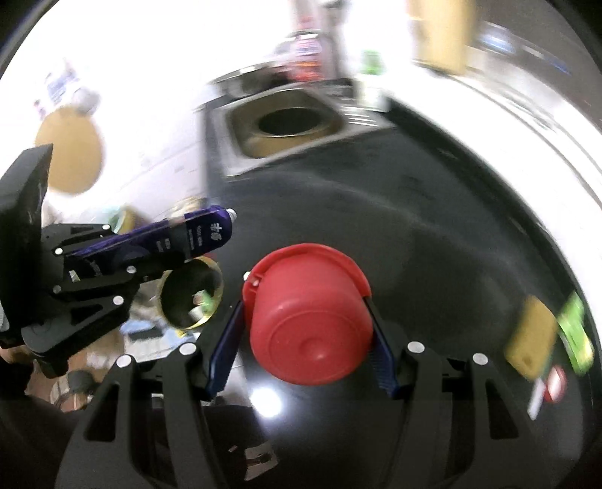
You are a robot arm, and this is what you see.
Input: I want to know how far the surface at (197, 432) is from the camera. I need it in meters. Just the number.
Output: 0.04
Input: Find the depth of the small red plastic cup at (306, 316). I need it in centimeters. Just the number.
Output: 8
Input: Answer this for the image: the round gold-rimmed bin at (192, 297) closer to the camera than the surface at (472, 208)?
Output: no
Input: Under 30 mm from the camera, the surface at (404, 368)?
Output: no
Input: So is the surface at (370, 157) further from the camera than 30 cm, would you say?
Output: yes
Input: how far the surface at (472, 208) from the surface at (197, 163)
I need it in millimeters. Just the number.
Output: 1170
